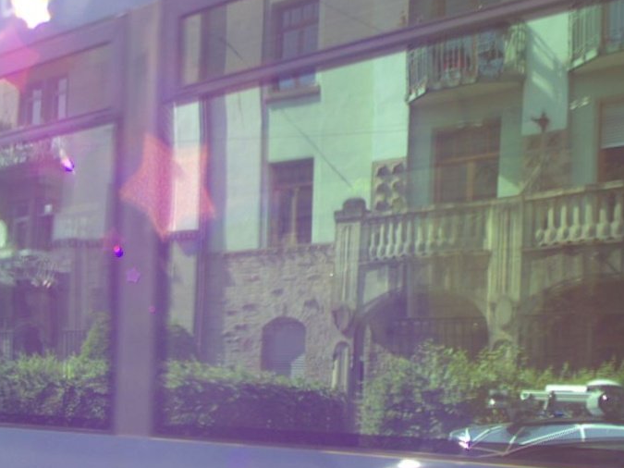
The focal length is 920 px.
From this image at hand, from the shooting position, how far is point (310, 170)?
17.6 feet

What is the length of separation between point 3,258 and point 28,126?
3.25 metres

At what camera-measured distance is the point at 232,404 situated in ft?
16.5

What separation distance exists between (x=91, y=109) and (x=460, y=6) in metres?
1.23

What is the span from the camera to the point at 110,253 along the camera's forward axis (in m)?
2.59

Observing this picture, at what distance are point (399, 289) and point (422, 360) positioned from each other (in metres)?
0.20

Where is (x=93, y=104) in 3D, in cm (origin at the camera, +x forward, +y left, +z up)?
(288, 69, 40)

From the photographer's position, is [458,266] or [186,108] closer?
[458,266]

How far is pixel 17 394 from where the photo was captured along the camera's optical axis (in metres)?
3.16

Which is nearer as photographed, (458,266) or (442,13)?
(442,13)

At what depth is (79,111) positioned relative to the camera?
2.92 m

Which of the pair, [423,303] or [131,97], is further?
[131,97]

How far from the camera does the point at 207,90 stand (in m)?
2.69

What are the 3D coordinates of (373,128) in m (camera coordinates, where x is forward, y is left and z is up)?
(4.92, -0.29, 0.52)

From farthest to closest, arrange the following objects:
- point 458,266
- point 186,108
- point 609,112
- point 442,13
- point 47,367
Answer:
point 609,112 > point 47,367 > point 186,108 > point 458,266 > point 442,13

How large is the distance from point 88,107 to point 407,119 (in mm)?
2184

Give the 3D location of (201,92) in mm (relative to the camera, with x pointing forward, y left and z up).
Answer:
(2609, 319, 379)

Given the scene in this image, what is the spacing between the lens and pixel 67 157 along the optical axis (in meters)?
5.99

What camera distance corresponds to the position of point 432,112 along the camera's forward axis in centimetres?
473

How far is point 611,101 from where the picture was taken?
4350 millimetres

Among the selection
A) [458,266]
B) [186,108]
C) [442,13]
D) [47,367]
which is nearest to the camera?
[442,13]

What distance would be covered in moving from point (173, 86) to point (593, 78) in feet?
7.62

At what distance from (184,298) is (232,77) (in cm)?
60
